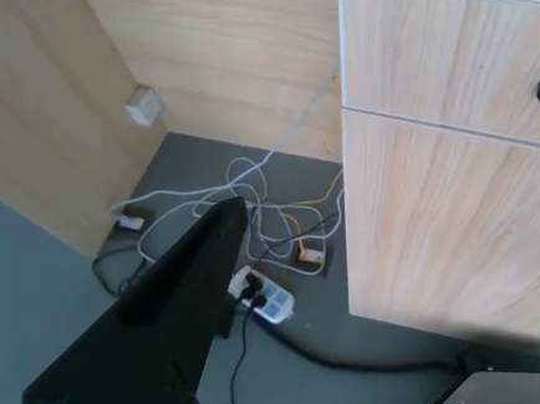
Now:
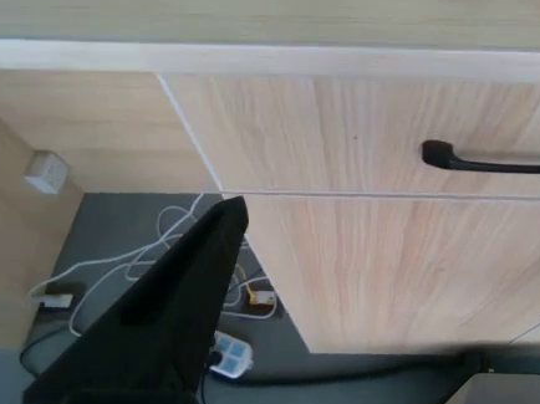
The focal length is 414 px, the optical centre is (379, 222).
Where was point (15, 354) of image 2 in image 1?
[89, 261]
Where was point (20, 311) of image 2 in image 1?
[99, 223]
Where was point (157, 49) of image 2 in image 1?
out of view
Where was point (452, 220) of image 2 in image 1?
[538, 174]
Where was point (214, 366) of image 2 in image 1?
[258, 308]
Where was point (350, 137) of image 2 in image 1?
[477, 64]
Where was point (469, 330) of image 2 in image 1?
[512, 314]
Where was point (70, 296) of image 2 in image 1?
[142, 220]
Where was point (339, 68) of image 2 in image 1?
out of view
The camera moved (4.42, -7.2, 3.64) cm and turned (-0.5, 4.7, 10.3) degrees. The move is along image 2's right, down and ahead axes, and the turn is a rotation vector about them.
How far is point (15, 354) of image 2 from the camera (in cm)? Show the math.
Match in image 1: (89, 261)
Lens distortion: small
Without the rotation = (89, 261) rotated by (0.5, -4.7, -10.3) degrees = (48, 317)
Shift in y = 317 - 354 = -37 px
Pixels from centre = 317 - 222 = 95 px
Depth = (focal length * move down - pixels from centre * move ahead) / shift = (414 * (-7.2) - 95 * 3.64) / (-37) = (-2980.8 - 345.8) / (-37) = -3326.6 / (-37) = 89.9 cm
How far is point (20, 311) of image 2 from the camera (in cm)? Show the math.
Match in image 1: (99, 223)
Lens distortion: small
Without the rotation = (99, 223) rotated by (0.5, -4.7, -10.3) degrees = (52, 276)
Shift in y = 276 - 311 = -35 px
Pixels from centre = 276 - 222 = 54 px
Depth = (focal length * move down - pixels from centre * move ahead) / shift = (414 * (-7.2) - 54 * 3.64) / (-35) = (-2980.8 - 196.56) / (-35) = -3177.36 / (-35) = 90.8 cm
